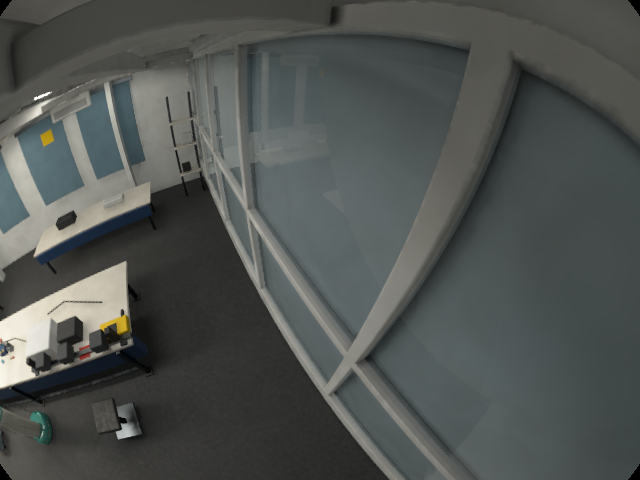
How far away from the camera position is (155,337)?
2.559 m

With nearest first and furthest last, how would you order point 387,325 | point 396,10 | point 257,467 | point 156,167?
point 396,10, point 387,325, point 257,467, point 156,167

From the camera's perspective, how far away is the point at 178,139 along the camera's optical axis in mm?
4592

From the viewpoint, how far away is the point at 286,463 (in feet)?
5.647

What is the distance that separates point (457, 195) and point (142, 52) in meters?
4.796

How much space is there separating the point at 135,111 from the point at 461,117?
596.9cm

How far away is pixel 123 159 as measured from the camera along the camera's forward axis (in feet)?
12.126

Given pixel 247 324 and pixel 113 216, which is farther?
pixel 113 216

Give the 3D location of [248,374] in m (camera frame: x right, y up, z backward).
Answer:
(-0.874, -1.644, -2.465)

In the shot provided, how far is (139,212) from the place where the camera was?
3.513 metres

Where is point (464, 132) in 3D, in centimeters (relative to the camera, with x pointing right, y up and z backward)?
(22.8, 16.9, -29.6)

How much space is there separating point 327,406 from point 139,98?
651.0cm

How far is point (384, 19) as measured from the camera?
30.0cm

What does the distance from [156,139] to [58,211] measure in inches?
134.57

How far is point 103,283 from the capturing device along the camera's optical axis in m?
2.156

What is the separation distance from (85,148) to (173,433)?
19.065ft

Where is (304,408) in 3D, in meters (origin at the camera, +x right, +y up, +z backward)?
(-0.179, -1.949, -2.238)

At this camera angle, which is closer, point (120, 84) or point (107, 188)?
point (120, 84)

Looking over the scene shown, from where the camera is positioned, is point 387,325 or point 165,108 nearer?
point 387,325

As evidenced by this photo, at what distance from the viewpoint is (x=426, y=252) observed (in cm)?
45.4

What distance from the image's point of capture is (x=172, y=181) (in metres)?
5.157

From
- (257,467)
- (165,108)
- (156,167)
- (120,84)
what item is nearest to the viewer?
(257,467)

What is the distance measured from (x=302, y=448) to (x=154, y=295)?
9.990 ft
